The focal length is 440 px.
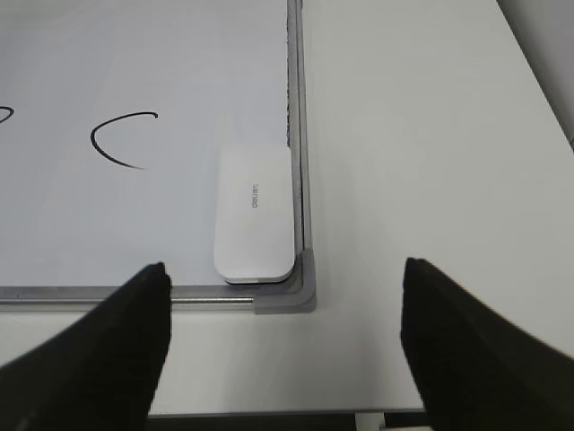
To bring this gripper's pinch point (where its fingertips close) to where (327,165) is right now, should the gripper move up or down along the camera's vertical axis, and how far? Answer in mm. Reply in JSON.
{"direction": "up", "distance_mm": 57}

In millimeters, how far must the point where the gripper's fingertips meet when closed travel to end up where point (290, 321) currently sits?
223

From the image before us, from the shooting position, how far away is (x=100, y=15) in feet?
1.804

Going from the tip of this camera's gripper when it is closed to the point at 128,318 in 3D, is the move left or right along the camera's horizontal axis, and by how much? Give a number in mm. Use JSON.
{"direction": "left", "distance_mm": 32}

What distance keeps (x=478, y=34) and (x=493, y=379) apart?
21.44 inches

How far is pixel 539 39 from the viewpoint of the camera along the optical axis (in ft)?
1.728

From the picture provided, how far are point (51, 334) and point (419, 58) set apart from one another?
1.485 ft

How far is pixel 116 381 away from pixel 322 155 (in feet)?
1.167

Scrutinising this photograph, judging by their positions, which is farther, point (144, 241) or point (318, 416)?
point (144, 241)

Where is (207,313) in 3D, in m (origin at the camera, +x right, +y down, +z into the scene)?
(-0.062, 0.088, 0.337)

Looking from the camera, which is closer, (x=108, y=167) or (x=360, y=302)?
(x=360, y=302)

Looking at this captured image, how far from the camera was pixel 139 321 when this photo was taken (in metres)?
0.096

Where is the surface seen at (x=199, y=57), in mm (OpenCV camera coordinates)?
(-102, -162, 505)

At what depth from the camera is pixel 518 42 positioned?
0.558 metres

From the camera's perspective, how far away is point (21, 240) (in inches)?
14.57

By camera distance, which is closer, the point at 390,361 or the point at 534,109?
the point at 390,361

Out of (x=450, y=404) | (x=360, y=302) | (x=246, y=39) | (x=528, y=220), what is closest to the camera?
(x=450, y=404)

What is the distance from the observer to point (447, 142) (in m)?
0.435

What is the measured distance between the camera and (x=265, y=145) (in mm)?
404

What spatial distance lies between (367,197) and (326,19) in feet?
0.882

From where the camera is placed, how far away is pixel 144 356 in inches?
3.91

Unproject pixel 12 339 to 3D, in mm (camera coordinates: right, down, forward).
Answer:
(-204, 104, 327)

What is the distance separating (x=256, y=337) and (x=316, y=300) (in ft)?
0.174

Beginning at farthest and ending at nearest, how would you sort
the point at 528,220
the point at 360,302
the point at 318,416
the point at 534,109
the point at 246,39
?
1. the point at 246,39
2. the point at 534,109
3. the point at 528,220
4. the point at 360,302
5. the point at 318,416

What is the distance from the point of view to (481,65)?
19.68 inches

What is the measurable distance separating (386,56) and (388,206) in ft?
0.687

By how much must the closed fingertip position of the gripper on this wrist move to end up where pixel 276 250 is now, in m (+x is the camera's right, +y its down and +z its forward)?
(-0.008, 0.014, 0.213)
